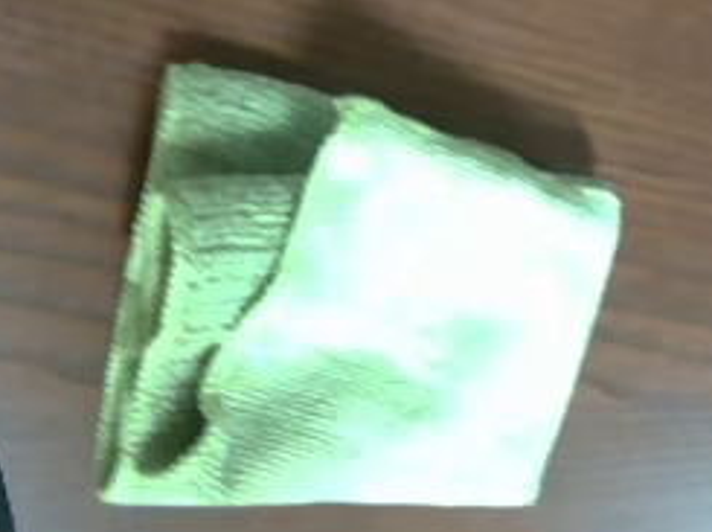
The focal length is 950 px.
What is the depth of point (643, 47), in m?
0.350
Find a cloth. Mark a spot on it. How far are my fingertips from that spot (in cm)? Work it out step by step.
Where the fingertips would meet: pixel (428, 504), depth ≈ 9.5 cm
Cloth: pixel (367, 268), depth ≈ 25.2 cm
Ahead = object depth - fingertip depth = 25.2 - 9.5 = 15.7 cm
Right of the fingertips ≈ -1.8 cm
Down from the fingertips ≈ -0.8 cm
Distance = √(ahead² + right² + down²) = √(15.7² + (-1.8)² + (-0.8)²) = 15.8 cm
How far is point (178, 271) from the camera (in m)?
0.223
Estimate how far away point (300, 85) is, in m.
0.279
